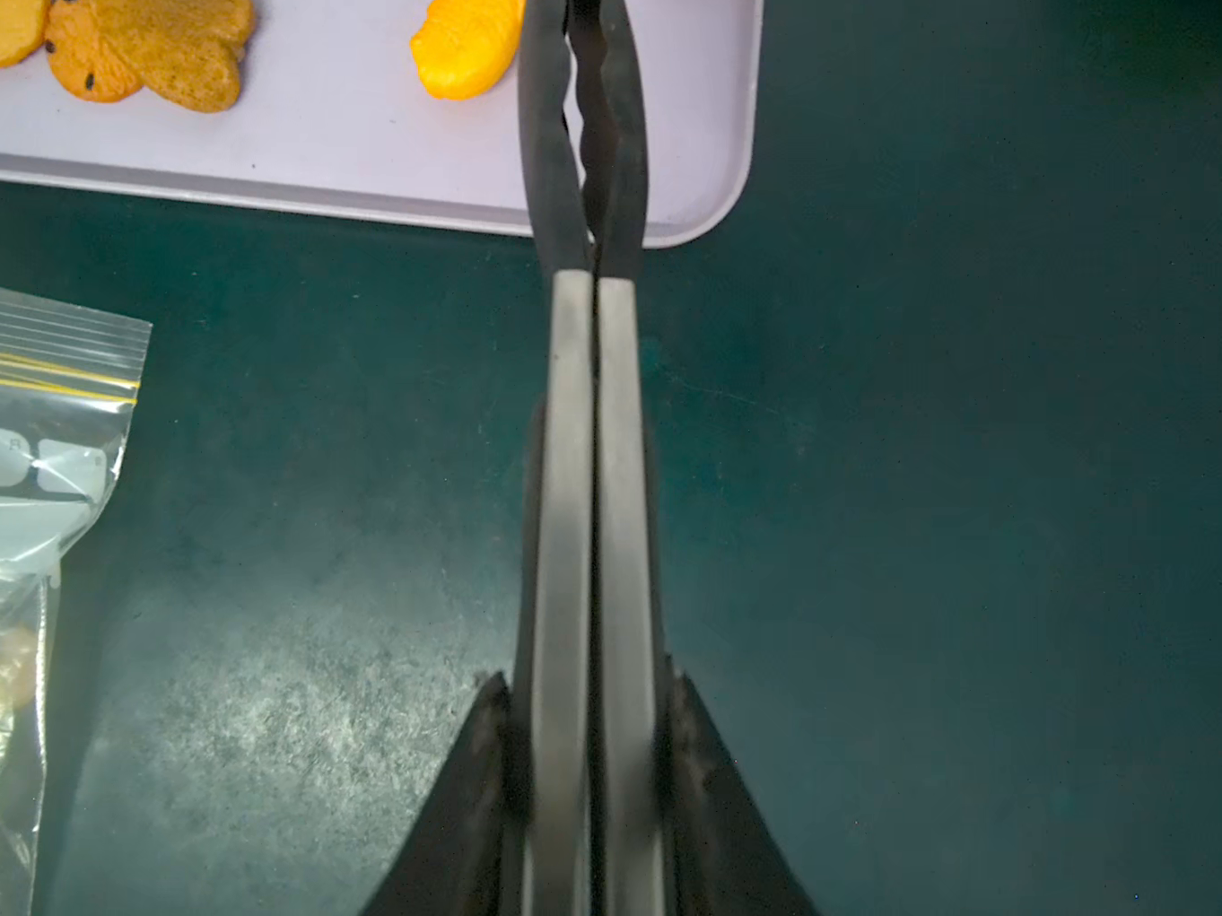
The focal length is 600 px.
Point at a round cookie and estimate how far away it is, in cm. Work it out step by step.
Position in the image: (88, 68)
Edge pixels: (51, 7), (113, 101)
Span in pixels = √((113 - 51)² + (101 - 7)²) = 113 px
Physical span ≈ 4.0 cm
Distance from the camera = focal length × physical span / span in pixels = 600 × 4.0 / 113 = 21.2 cm
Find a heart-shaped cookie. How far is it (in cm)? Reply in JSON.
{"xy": [172, 13], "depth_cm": 22.4}
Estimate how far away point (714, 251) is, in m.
0.231
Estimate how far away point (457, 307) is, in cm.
23.0
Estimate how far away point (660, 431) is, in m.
0.226
